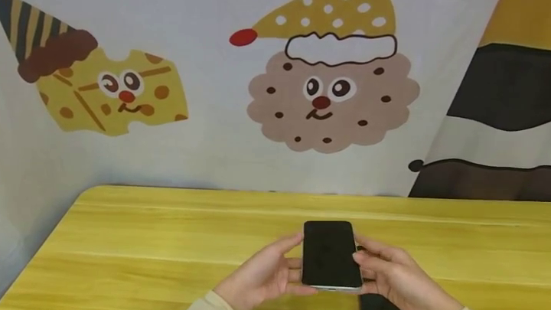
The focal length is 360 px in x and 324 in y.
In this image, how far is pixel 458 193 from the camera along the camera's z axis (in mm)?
771

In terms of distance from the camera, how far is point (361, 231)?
675mm

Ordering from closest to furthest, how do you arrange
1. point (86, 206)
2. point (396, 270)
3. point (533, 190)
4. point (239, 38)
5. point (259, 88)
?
point (396, 270)
point (239, 38)
point (259, 88)
point (86, 206)
point (533, 190)

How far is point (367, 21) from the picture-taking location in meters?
0.52

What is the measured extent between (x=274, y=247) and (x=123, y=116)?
0.42 meters

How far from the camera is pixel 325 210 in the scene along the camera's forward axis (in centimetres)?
71.9

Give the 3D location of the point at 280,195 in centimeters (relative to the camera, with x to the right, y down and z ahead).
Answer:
(1.1, 9.5, 76.1)

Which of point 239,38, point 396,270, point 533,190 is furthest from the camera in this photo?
point 533,190

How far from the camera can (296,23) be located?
0.52 meters

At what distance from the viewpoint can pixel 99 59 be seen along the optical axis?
0.59 meters

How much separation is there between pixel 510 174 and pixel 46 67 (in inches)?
34.50

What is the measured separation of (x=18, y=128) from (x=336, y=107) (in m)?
0.53

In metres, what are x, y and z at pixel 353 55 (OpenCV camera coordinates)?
(0.114, -0.163, 0.555)

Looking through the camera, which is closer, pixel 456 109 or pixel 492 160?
pixel 456 109

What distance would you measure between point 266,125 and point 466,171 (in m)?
0.40

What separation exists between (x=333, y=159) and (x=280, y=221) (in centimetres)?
16.6

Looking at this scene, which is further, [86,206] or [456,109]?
[86,206]

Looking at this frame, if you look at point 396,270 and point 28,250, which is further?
point 28,250

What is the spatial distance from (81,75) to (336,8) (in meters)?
0.44

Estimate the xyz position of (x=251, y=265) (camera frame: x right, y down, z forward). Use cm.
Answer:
(-2.8, 14.2, 41.2)

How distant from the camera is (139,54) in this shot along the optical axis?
0.57m

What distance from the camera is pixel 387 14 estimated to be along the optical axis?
1.689ft

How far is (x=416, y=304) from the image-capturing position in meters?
0.41
